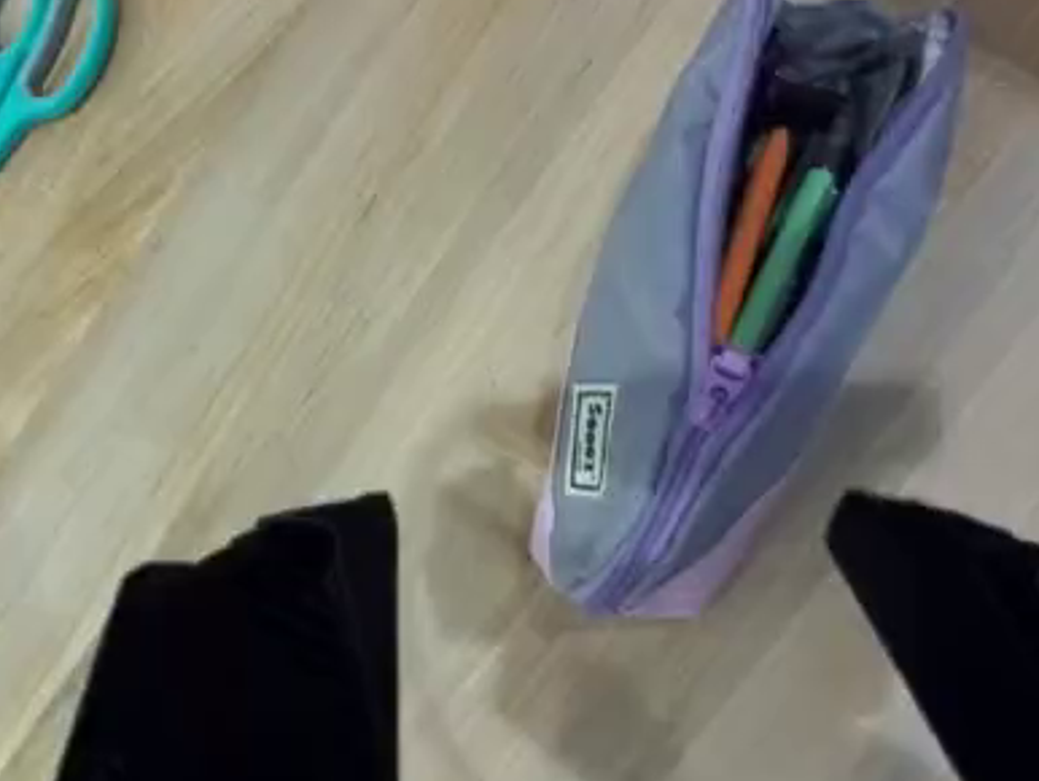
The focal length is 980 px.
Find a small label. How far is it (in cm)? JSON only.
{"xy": [593, 397], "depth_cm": 32.2}
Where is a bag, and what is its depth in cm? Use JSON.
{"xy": [695, 410], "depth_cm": 28.9}
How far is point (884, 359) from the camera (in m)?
0.37
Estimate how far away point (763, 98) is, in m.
0.34
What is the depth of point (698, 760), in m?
0.38
